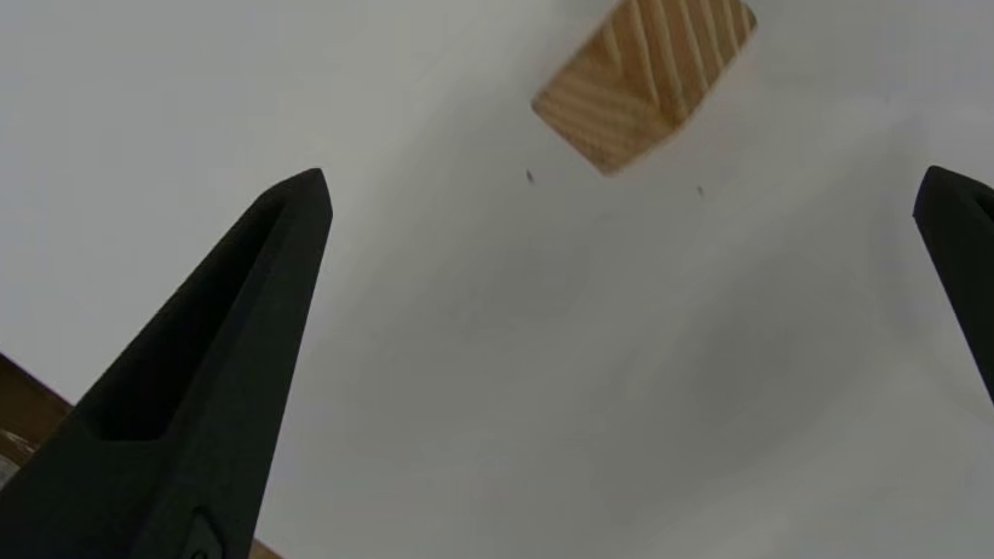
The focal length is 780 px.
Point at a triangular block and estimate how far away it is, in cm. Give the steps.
Location: (645, 61)
Edge pixels: (601, 22), (698, 108)
Span in pixels = sqrt((698 - 601)**2 + (108 - 22)**2) = 130 px
Actual span ~ 2.6 cm
Depth = focal length * actual span / span in pixels = 780 * 2.6 / 130 = 15.6 cm
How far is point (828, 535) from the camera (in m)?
0.213
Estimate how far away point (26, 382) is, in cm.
88.6
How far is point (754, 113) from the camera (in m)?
0.174
